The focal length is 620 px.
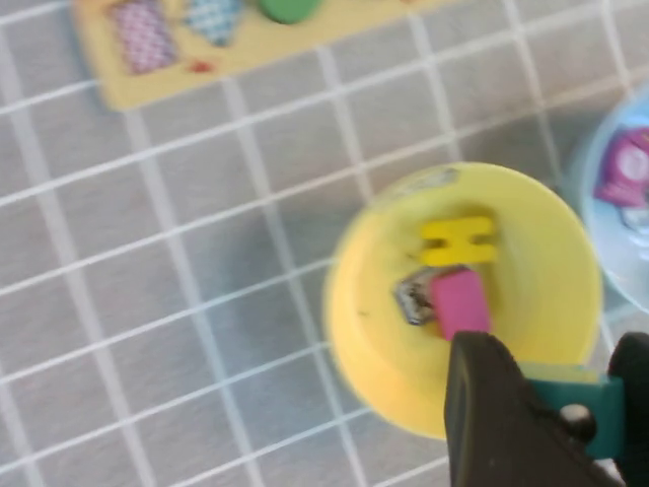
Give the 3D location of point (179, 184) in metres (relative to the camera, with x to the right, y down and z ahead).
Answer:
(-0.071, -0.032, 0.301)

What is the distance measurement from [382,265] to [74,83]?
0.562 ft

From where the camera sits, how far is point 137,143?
29.9cm

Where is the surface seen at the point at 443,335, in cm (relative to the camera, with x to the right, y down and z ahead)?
(5.7, 4.2, 30.3)

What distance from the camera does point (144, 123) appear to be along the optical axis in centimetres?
29.9

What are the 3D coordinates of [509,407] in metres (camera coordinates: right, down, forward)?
(0.025, 0.021, 0.083)

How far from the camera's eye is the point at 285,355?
305 millimetres

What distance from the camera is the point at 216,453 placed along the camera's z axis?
0.303 metres

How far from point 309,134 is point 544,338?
15.1 cm

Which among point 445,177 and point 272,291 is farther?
point 272,291

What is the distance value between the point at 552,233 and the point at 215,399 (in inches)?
7.05

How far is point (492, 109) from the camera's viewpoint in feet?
1.013

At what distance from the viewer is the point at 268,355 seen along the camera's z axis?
0.304m

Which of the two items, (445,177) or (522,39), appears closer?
(445,177)

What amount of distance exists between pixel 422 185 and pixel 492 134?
0.059 metres

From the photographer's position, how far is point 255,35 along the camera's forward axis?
0.301 metres

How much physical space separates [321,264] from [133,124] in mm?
113

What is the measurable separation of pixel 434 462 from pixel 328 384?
0.067m

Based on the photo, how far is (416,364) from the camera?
0.303m

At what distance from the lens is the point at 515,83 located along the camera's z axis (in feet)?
1.016
